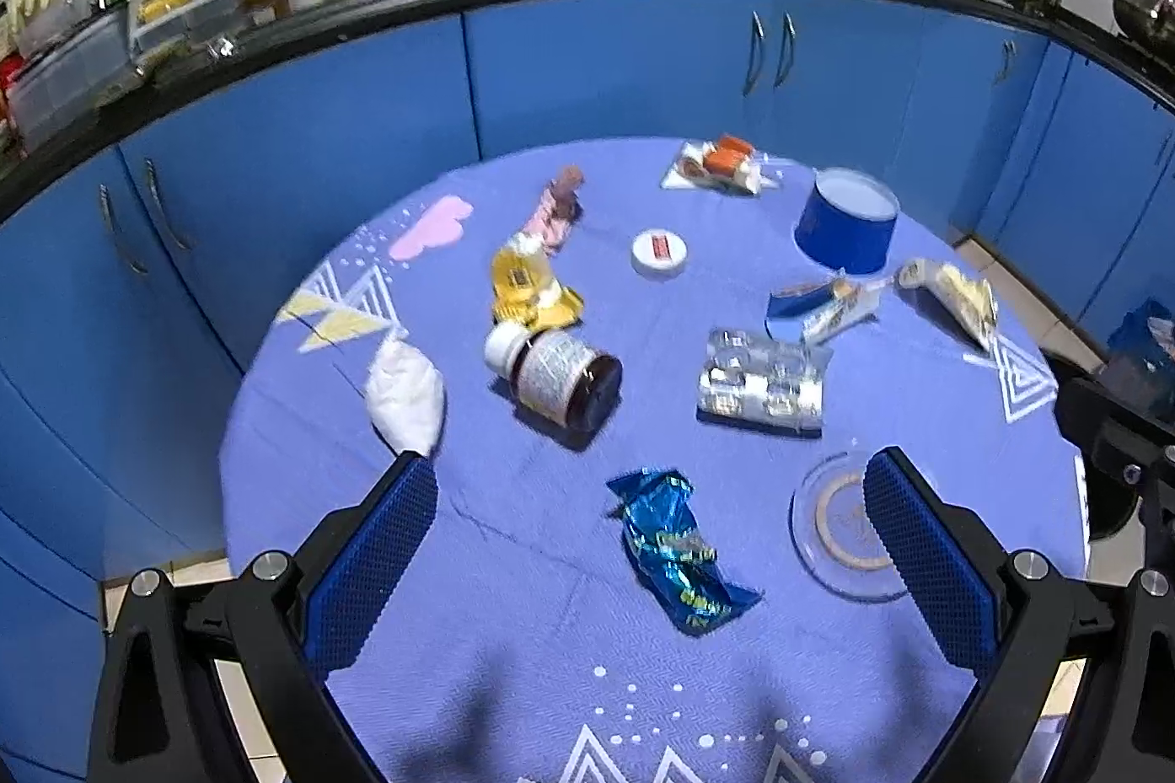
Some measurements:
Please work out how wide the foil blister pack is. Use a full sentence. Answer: In reality, the foil blister pack is 5.0 cm wide.
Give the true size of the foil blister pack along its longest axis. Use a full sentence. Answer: Judging from the image, the foil blister pack is about 7.5 cm long.
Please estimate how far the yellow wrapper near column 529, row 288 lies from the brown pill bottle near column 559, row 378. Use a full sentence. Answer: As the crow flies, the yellow wrapper near column 529, row 288 to the brown pill bottle is 9.8 cm.
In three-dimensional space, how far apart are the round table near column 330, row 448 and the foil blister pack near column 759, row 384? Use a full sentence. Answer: Measured point to point, the round table and the foil blister pack are 25.1 cm apart.
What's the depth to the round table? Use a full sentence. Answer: The round table lies at roughly 24.6 cm from the camera.
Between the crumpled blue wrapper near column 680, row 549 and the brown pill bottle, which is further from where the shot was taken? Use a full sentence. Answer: Seen from the camera, of the brown pill bottle and the crumpled blue wrapper near column 680, row 549 the further one is the brown pill bottle.
